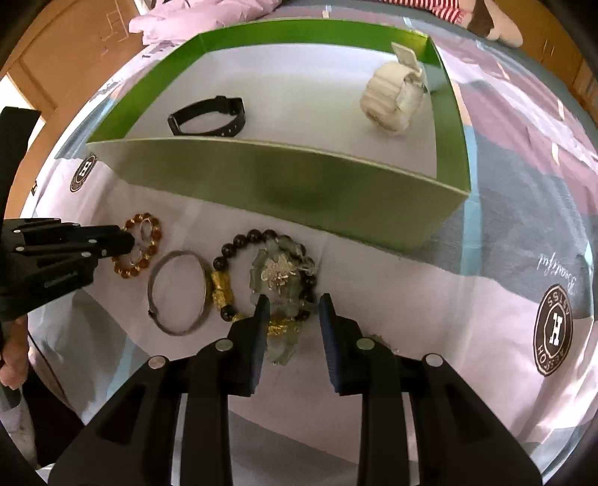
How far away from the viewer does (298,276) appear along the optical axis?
131 millimetres

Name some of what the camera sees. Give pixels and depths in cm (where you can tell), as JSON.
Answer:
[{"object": "green box", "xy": [299, 183], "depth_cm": 10.4}, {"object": "white watch", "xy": [392, 97], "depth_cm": 12.2}, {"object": "dark bead bracelet", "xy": [254, 235]}]

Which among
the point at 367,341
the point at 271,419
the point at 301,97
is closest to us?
the point at 367,341

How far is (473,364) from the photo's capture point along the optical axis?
3.95 inches

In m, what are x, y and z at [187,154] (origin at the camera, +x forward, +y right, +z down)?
(0.106, -0.057, -0.047)

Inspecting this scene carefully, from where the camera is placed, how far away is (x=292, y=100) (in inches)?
7.75

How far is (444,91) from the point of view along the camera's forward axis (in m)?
0.099

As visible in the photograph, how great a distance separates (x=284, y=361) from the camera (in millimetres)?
121

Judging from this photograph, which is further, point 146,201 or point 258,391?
point 146,201

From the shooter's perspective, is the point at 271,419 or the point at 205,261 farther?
the point at 205,261

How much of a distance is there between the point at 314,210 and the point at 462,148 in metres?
0.084

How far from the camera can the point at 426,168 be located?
152mm

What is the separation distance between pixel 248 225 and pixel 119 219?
0.476 feet

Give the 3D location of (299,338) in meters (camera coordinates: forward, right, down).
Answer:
(0.125, 0.002, 0.055)

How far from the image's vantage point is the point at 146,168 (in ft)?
0.461

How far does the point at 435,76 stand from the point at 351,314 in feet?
0.616

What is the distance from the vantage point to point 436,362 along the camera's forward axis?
6.3cm

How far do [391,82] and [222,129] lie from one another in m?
0.144
